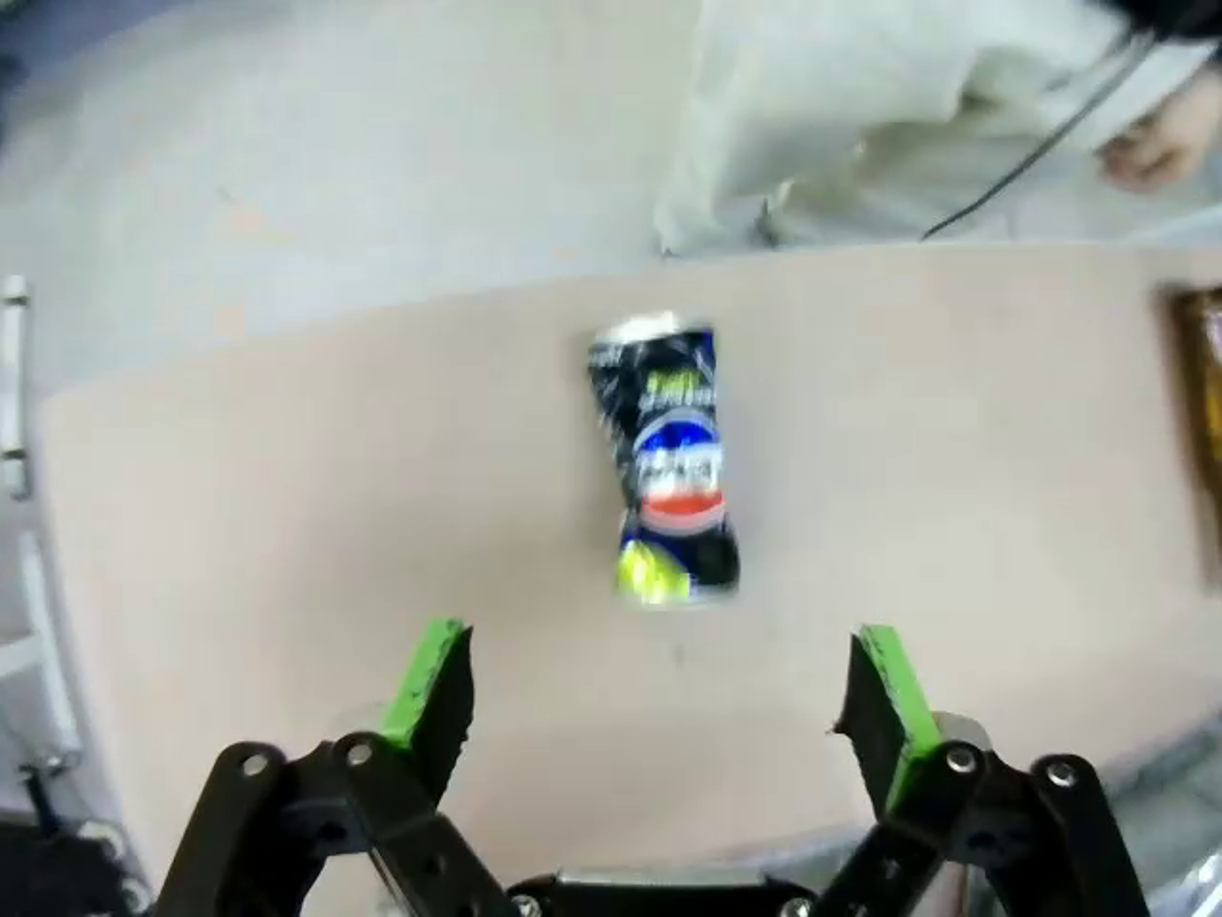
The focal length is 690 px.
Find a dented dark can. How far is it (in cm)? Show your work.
Pixel: (667, 467)
Edge pixels: (646, 316), (684, 600)
Span in pixels = √((684 − 646)² + (600 − 316)²) = 287 px
Real span ≈ 10.8 cm
Distance from the camera = focal length × real span / span in pixels = 690 × 10.8 / 287 = 26.0 cm
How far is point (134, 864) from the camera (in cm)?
29.0
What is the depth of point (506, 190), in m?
1.104
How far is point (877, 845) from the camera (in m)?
0.078
